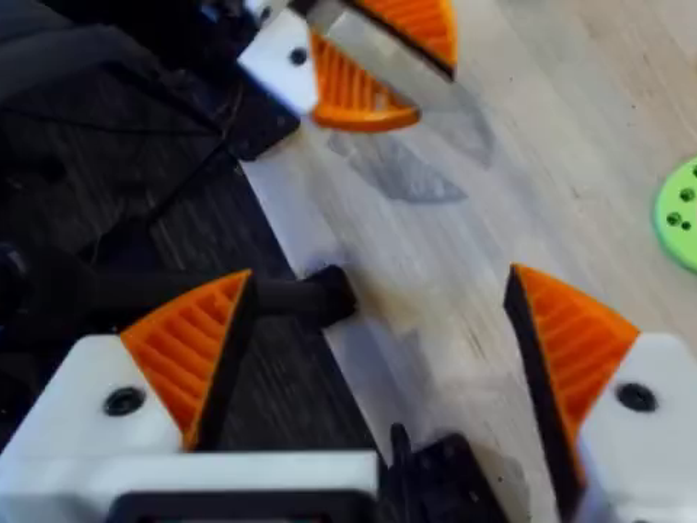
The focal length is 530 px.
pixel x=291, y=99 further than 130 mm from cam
yes
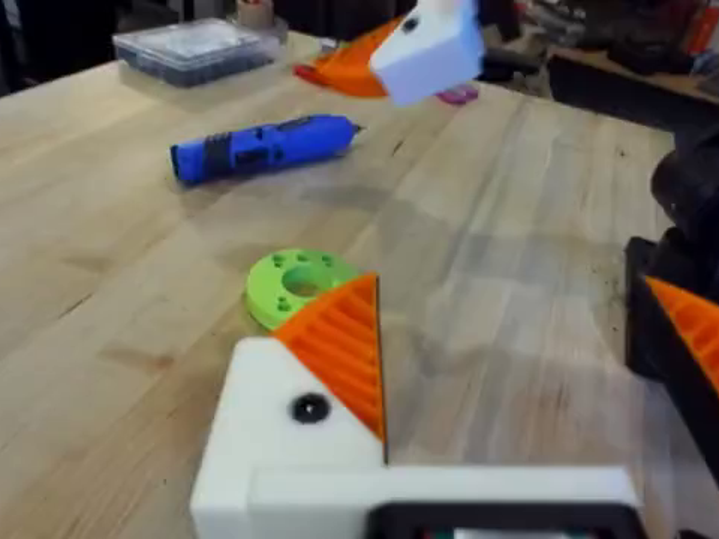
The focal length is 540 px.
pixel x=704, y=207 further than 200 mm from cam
yes
